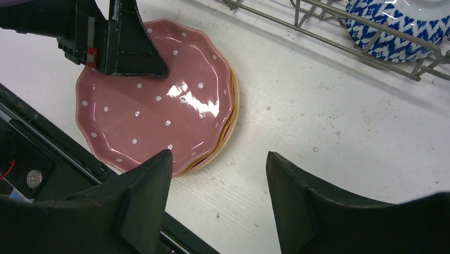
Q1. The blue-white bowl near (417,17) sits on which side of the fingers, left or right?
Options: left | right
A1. right

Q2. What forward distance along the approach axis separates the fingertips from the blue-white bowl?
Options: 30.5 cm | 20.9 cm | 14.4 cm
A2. 14.4 cm

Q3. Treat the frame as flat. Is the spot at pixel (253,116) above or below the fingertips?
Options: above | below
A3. above

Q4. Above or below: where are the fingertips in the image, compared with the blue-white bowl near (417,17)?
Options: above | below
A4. below

